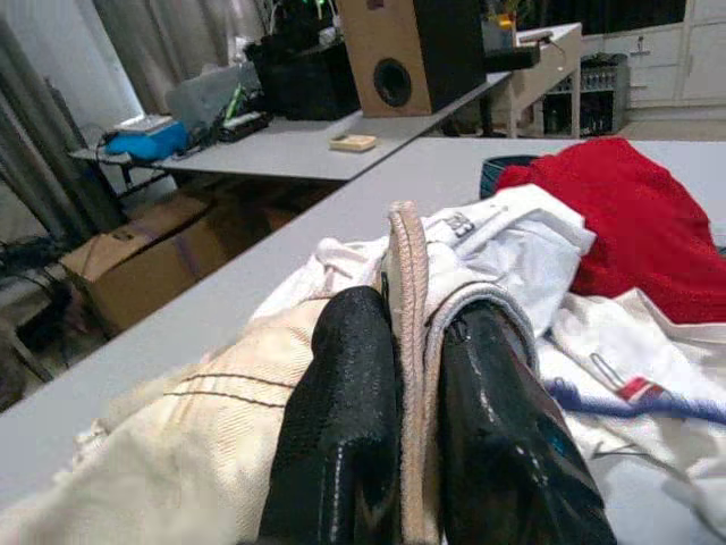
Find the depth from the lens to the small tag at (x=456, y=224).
Roughly 409 millimetres
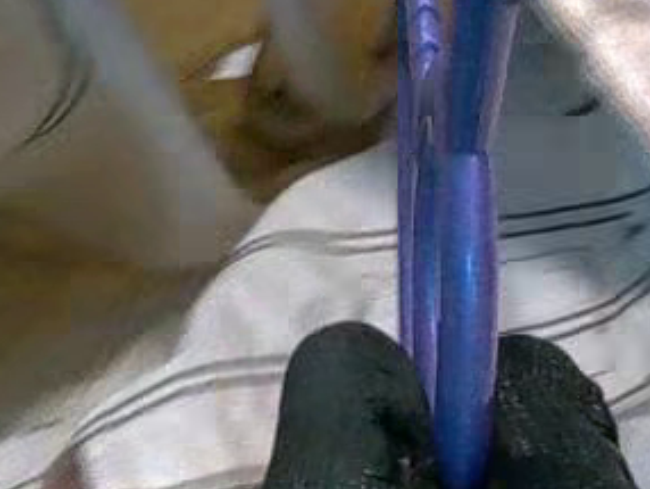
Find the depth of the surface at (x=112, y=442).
Roughly 244 millimetres
